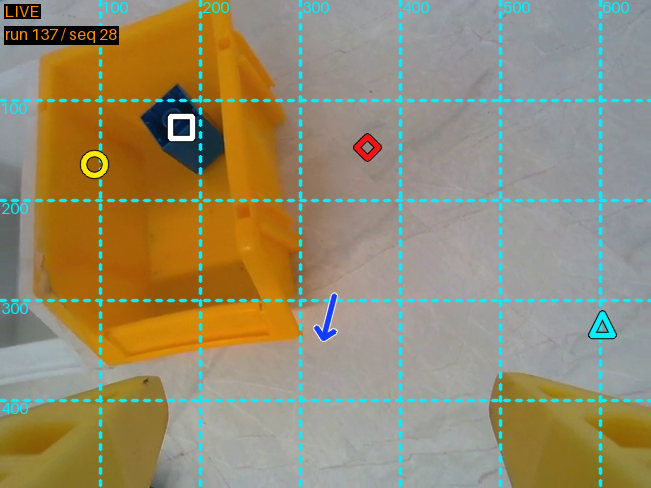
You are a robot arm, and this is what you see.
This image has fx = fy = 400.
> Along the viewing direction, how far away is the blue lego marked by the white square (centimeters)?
24.1
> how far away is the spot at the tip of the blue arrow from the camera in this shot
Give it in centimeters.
23.4
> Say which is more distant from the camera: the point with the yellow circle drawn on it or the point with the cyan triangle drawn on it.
point with the yellow circle drawn on it
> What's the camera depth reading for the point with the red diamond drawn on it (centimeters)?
24.9
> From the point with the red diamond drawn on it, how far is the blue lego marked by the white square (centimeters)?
11.4
